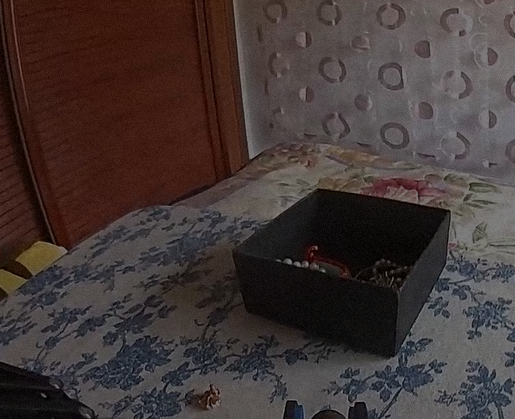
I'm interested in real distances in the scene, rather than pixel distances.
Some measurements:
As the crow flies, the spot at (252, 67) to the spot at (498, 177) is 150 centimetres.
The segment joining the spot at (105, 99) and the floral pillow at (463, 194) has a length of 108 centimetres.
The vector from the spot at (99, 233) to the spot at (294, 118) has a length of 198 centimetres.
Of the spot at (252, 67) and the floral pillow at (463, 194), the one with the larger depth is the spot at (252, 67).
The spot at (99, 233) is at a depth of 54 centimetres.
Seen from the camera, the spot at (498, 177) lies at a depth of 187 centimetres.
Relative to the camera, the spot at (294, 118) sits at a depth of 239 centimetres.
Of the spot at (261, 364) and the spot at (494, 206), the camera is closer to the spot at (261, 364).
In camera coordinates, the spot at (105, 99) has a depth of 109 centimetres.
